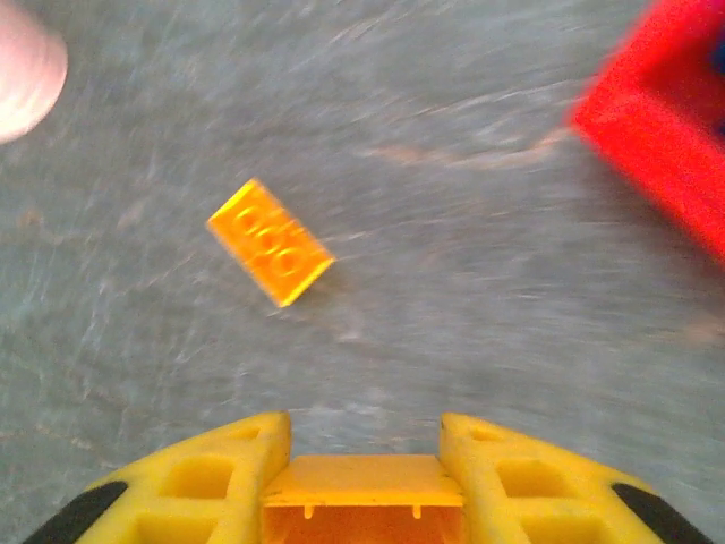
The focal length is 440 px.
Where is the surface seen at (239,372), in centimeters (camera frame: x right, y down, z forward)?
(-6.6, 5.4, 22.7)

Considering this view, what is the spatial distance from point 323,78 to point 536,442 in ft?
0.803

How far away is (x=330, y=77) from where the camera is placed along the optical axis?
265 millimetres

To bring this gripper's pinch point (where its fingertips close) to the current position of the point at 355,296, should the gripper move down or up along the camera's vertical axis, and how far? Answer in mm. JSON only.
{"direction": "up", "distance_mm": 21}

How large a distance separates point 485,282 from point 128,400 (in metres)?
0.197

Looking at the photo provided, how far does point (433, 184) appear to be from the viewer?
0.768 ft

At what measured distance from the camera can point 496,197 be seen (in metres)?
0.225

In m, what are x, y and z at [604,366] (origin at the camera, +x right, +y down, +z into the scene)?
(0.105, 0.044, 0.195)

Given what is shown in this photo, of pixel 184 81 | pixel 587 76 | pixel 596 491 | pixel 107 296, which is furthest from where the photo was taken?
pixel 184 81

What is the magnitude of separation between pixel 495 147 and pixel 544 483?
0.193 metres

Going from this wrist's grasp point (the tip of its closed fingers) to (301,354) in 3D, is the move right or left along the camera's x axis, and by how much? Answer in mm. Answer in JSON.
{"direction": "left", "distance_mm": 33}

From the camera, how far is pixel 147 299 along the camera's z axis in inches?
9.82

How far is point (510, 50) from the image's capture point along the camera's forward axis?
0.809ft

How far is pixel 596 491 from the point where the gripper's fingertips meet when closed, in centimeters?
4.5

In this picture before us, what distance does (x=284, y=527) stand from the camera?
80 millimetres

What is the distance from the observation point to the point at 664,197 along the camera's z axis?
18.3 centimetres

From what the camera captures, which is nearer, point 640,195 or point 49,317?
point 640,195

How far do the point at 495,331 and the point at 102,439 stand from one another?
0.692ft

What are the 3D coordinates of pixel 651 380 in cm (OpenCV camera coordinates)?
(12.3, 4.8, 19.0)

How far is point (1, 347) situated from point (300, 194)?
200 mm

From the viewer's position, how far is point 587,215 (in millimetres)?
214

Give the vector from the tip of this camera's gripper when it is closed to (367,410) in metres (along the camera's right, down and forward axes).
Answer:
(0.000, 0.032, 0.117)

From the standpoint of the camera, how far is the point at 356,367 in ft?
0.710

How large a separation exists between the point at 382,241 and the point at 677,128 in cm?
13.5

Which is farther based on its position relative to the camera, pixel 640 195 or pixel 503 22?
pixel 503 22

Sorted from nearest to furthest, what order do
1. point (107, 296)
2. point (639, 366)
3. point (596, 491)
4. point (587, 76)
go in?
point (596, 491) < point (639, 366) < point (587, 76) < point (107, 296)
